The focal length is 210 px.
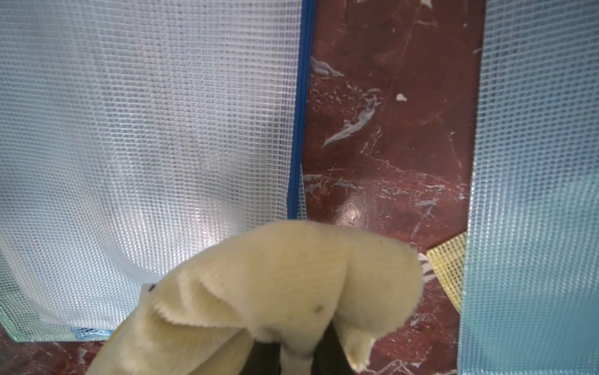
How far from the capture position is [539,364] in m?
0.165

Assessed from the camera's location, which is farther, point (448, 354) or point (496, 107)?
point (448, 354)

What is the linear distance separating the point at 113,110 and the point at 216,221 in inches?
3.60

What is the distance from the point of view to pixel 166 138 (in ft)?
0.442

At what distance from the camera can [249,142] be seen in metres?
0.131

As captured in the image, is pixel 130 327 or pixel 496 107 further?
pixel 496 107

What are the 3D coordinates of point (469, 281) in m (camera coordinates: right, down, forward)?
(0.122, 0.062, 0.147)

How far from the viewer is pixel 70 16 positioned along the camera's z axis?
4.55 inches

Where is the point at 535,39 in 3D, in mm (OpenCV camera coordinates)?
(114, -64, 99)

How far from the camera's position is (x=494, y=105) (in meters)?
0.109

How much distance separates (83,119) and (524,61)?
25.3 cm

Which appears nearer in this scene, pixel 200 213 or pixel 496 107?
pixel 496 107

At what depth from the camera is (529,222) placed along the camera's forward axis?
0.422 feet

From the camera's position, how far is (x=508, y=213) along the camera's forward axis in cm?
12.8

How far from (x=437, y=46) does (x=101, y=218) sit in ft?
0.808

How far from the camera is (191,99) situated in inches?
4.91

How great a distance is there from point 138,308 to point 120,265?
0.433ft
